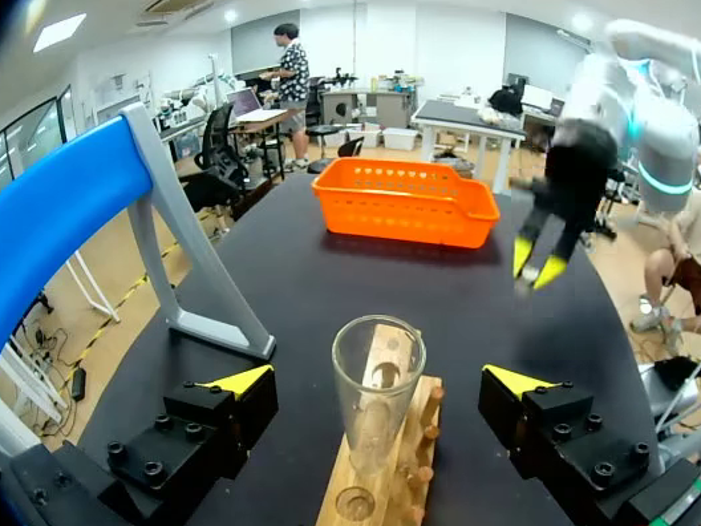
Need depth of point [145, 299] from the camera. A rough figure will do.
1.5m

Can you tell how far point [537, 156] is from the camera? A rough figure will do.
3.6m

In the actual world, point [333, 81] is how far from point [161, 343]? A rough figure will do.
4.4m

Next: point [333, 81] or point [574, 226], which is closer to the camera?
point [574, 226]

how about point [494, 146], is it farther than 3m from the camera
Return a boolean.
true

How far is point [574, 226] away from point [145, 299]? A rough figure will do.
2.0m

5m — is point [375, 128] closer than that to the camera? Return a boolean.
true

